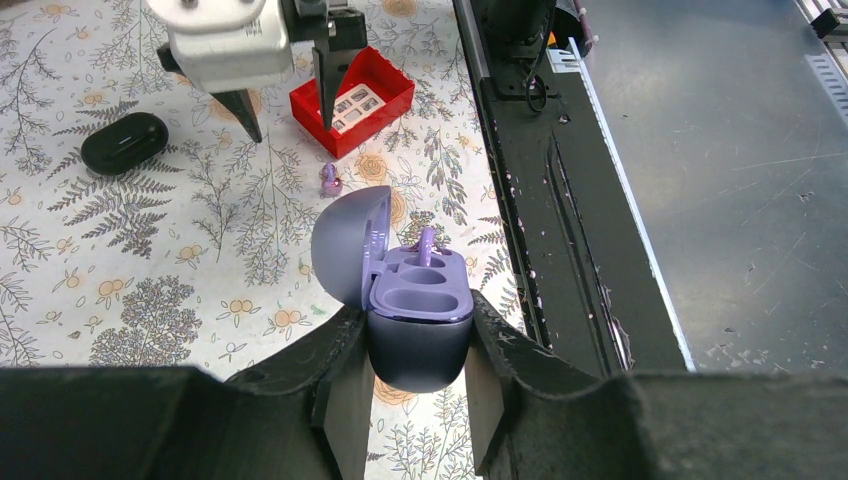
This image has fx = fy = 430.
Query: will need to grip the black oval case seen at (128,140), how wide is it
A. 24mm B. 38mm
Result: B
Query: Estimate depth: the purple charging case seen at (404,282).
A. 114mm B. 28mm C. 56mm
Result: A
